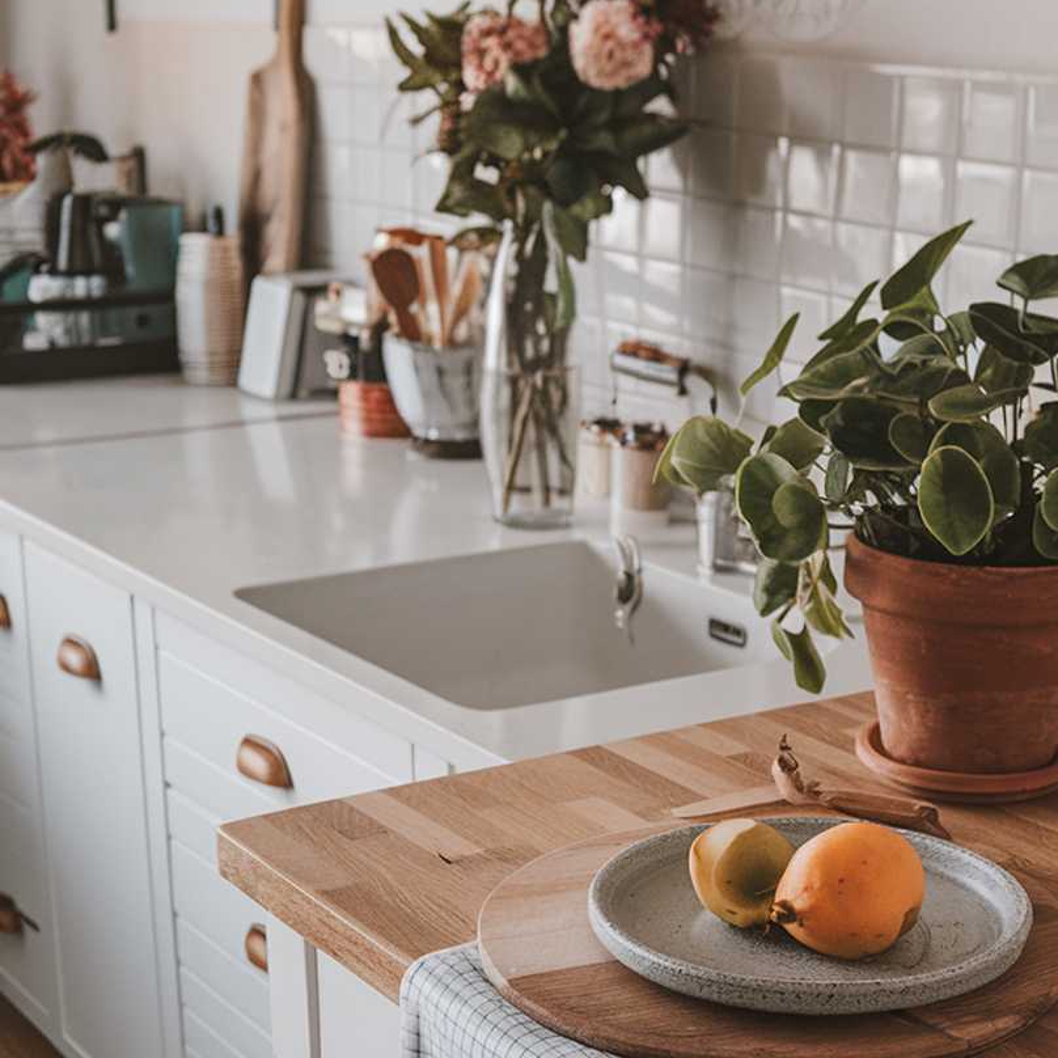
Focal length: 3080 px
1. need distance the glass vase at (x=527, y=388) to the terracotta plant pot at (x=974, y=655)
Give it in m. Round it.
About 1.0 meters
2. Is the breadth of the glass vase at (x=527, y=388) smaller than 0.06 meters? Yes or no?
No
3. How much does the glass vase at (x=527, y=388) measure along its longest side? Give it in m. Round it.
About 0.3 meters
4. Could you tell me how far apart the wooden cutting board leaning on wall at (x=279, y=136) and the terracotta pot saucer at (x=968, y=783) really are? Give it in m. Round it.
About 1.9 meters
